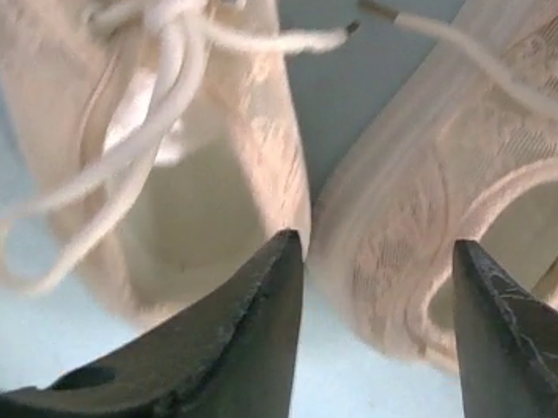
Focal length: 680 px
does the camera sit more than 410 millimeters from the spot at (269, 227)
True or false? False
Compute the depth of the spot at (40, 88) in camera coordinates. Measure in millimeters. 174 millimeters
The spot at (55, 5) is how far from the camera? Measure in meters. 0.171 meters
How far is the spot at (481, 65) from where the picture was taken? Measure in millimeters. 200 millimeters
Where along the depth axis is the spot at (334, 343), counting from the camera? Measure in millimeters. 274 millimeters
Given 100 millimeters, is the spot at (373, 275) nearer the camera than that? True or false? False
